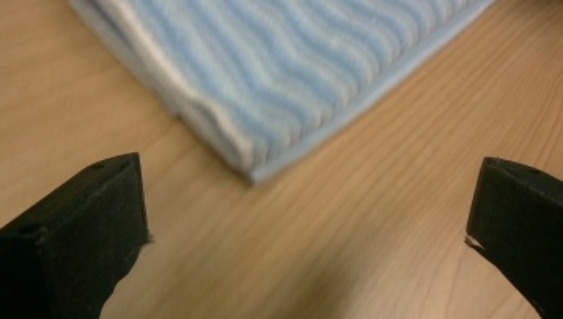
<question>How far back from the lens is pixel column 8, row 128?</question>
<answer>about 14 centimetres</answer>
<question>Which has the lower depth value, pixel column 540, row 44 or pixel column 280, row 156?</question>
<answer>pixel column 280, row 156</answer>
<question>Which object lies further away from the lens, pixel column 397, row 0 or pixel column 264, row 65?</question>
<answer>pixel column 397, row 0</answer>
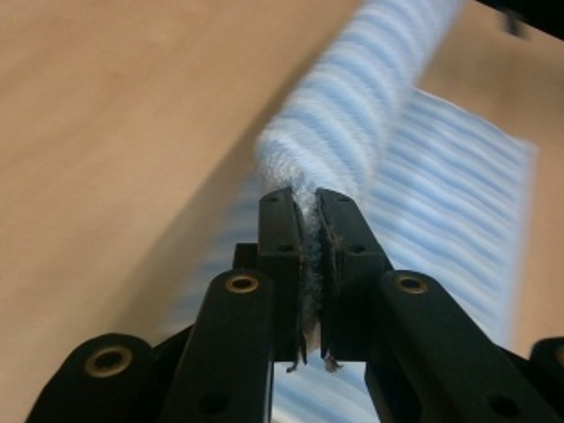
<question>How far back from the lens is pixel column 211, row 260?</question>
<answer>about 21 centimetres</answer>
<question>Which has the lower depth value, pixel column 249, row 186 or pixel column 537, row 193?</question>
<answer>pixel column 249, row 186</answer>
<question>Which object lies further away from the lens, pixel column 188, row 22 or pixel column 71, row 186?</question>
<answer>pixel column 188, row 22</answer>
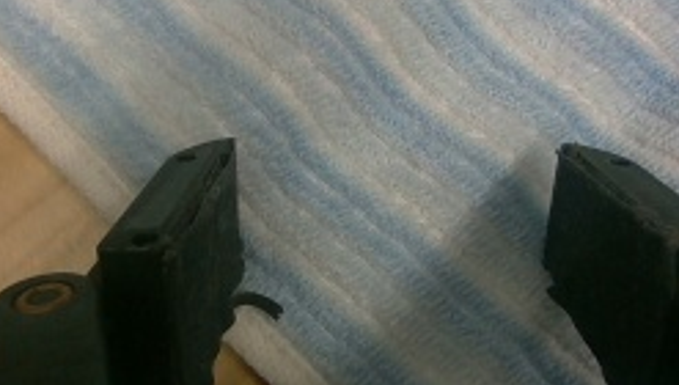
<question>How far back from the lens is pixel column 166, row 111?</question>
<answer>about 12 centimetres</answer>
<question>Which has the lower depth value, pixel column 633, row 301 or pixel column 166, row 116?</question>
<answer>pixel column 633, row 301</answer>
<question>Which object lies further away from the lens, pixel column 586, row 290 or pixel column 331, row 141?</question>
<answer>pixel column 331, row 141</answer>
